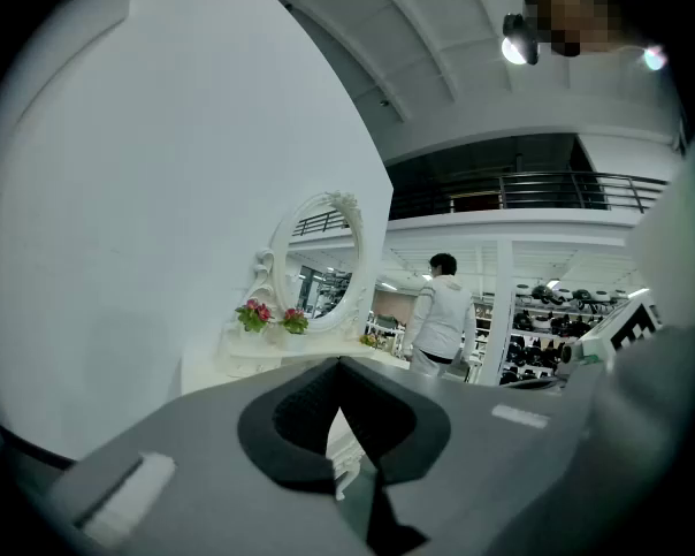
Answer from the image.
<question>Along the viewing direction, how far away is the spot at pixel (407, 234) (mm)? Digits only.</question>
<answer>2918</answer>
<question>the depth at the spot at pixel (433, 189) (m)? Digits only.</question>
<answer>3.090</answer>
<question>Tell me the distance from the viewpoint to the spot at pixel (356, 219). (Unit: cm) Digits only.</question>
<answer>88.4</answer>
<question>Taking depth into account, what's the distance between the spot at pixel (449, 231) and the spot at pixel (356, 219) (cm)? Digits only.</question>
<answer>228.0</answer>
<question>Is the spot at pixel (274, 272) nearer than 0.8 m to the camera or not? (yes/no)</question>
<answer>Yes</answer>
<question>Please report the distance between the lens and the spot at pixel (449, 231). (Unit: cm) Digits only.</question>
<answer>248.8</answer>
